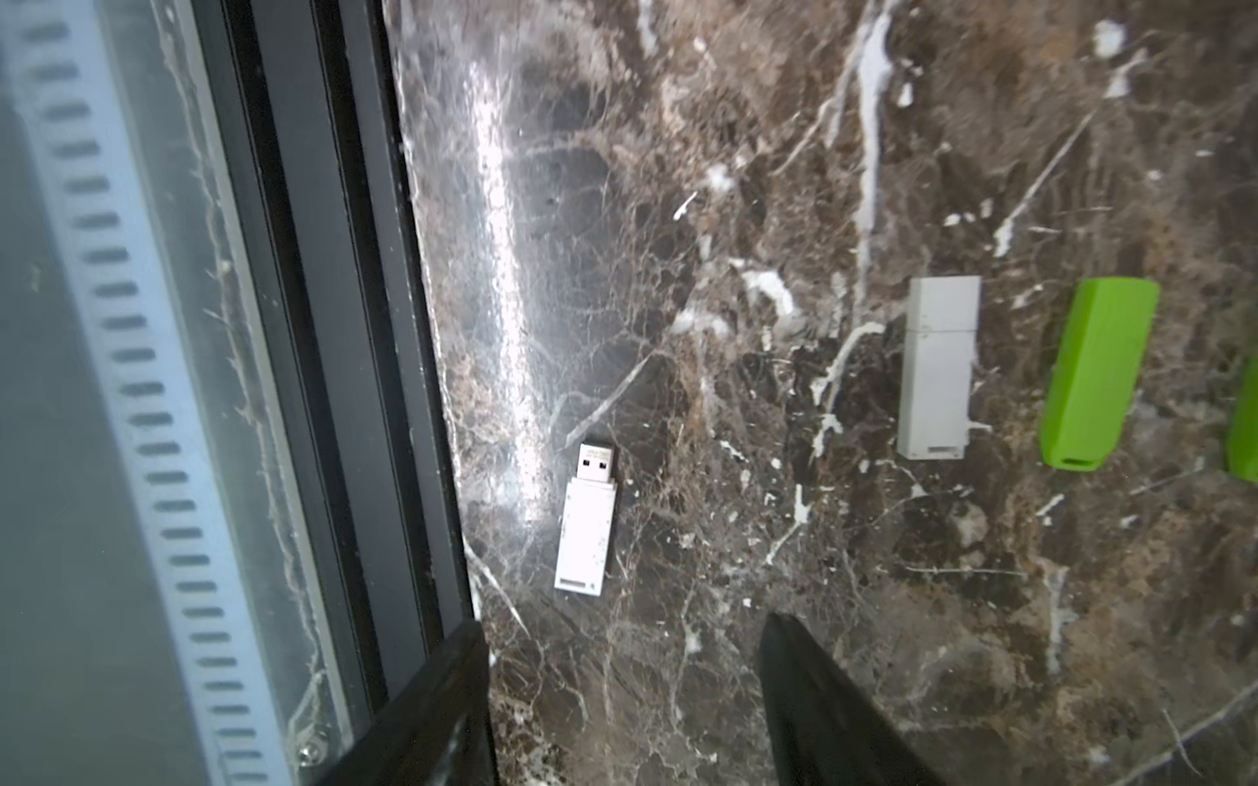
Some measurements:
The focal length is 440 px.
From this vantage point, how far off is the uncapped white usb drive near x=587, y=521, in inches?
about 6.3 in
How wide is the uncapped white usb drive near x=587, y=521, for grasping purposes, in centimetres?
about 1.8 cm
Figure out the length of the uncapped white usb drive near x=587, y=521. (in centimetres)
about 5.6 cm
